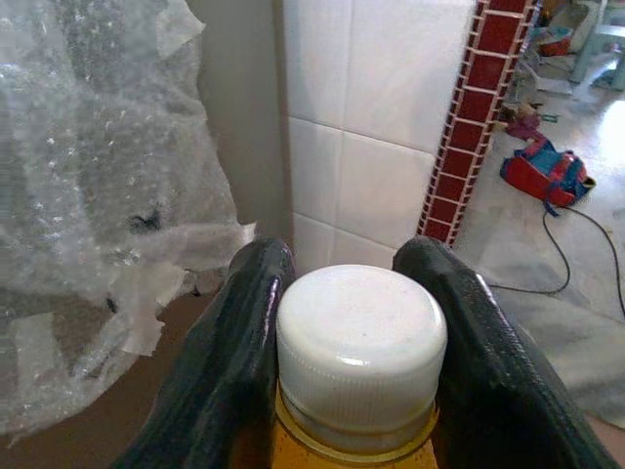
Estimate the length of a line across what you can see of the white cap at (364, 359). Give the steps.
Actual size ≈ 2.6 cm
Edge pixels: (278, 359), (442, 359)
Size in pixels = 442 - 278 = 164 px
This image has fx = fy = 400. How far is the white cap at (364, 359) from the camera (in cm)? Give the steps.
Distance = focal length * actual size / size in pixels = 400 * 2.6 / 164 = 6.3 cm
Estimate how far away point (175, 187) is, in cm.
36.1
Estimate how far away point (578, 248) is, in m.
1.121
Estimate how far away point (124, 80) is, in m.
0.292
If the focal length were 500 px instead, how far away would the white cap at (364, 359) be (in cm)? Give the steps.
Distance = focal length * actual size / size in pixels = 500 * 2.6 / 164 = 7.9 cm
